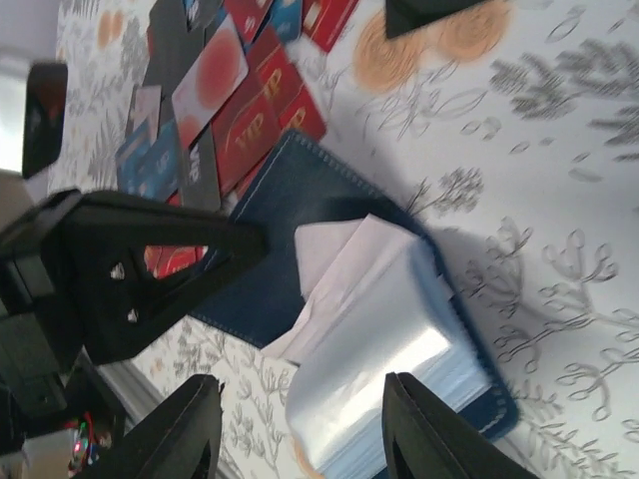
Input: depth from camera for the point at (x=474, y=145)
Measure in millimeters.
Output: 171 millimeters
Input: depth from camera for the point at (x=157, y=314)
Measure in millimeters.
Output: 185 millimeters
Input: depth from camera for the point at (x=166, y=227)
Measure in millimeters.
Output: 175 millimeters
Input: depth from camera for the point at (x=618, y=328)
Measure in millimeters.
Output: 138 millimeters
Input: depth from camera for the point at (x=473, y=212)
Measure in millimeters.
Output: 171 millimeters
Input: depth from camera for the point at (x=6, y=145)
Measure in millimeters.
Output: 143 millimeters
